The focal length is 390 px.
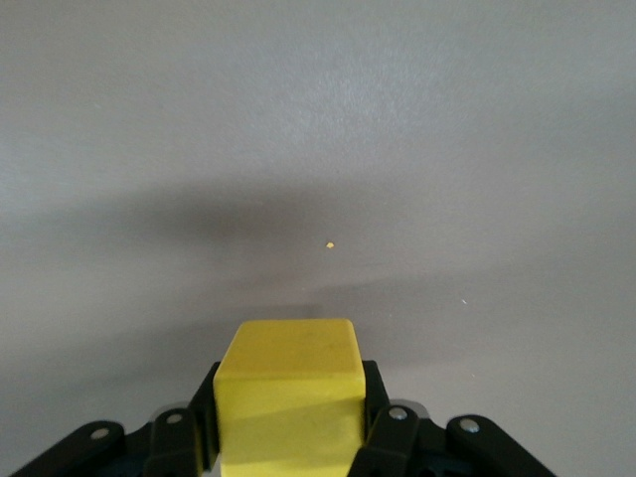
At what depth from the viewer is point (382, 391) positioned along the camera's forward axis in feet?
0.434

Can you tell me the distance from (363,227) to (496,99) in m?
0.091

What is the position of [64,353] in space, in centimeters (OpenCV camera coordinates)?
(-13.8, 6.1, 20.5)

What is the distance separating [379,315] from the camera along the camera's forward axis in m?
0.211

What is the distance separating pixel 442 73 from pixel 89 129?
0.172m

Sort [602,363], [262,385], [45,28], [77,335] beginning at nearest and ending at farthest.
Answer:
[262,385] < [45,28] < [77,335] < [602,363]

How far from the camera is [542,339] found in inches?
8.66

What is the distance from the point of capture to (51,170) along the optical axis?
18.5 cm

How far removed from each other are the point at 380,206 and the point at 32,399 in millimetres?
217

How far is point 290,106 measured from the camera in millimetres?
185

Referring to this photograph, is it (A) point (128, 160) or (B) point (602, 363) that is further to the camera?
(B) point (602, 363)

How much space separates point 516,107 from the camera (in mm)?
191

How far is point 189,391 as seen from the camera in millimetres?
214

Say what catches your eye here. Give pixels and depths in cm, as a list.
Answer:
- cube [288,398]: 12.4 cm

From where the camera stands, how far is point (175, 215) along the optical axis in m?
0.193

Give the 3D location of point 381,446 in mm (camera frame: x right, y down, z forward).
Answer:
(15, 52, 96)

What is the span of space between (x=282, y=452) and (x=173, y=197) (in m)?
0.127

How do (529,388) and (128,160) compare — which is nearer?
(128,160)
